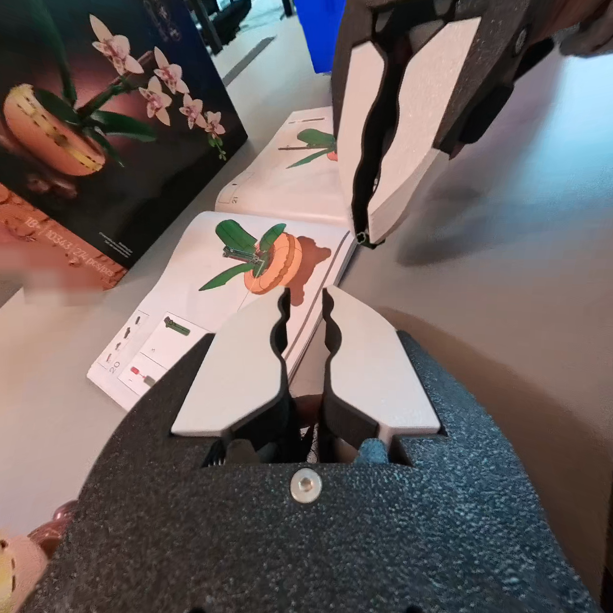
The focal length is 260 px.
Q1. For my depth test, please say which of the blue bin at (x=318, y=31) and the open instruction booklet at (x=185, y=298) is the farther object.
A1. The blue bin.

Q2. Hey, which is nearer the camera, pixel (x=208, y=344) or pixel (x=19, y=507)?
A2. Pixel (x=208, y=344).

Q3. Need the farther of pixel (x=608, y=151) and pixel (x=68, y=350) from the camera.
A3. Pixel (x=68, y=350).

